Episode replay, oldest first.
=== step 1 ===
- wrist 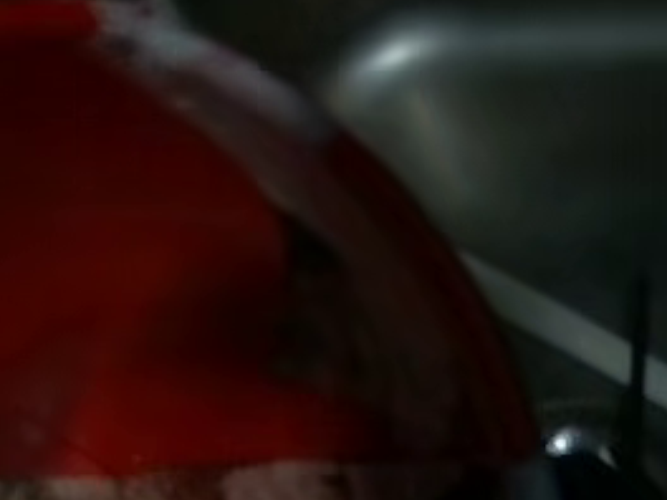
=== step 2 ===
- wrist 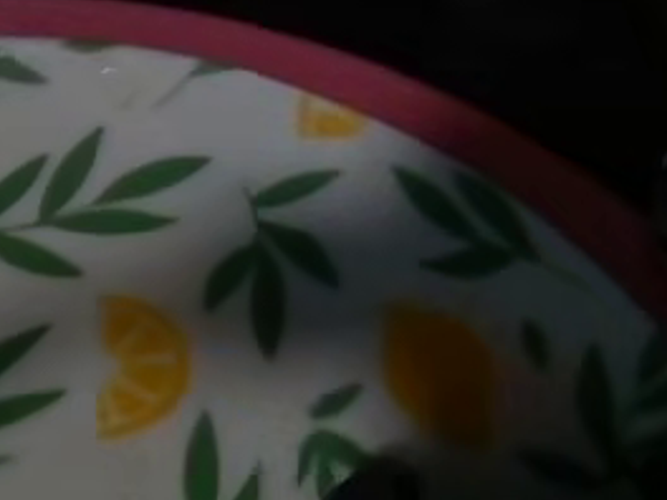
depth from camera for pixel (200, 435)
About 11.9 cm

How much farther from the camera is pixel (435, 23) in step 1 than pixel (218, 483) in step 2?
34.2 cm

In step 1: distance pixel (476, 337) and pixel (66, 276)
About 8.4 cm

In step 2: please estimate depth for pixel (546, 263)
About 12.0 cm

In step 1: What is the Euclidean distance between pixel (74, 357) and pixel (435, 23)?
About 33.1 cm

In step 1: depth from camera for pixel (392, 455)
About 12.7 cm

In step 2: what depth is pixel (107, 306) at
About 12.6 cm

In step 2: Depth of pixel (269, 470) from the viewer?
About 11.6 cm

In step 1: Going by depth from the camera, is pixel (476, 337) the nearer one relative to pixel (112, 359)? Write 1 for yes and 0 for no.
1

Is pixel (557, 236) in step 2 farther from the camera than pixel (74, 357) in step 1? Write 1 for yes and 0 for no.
0

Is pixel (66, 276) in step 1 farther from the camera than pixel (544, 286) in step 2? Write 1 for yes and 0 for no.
1

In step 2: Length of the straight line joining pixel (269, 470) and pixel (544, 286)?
About 3.8 cm

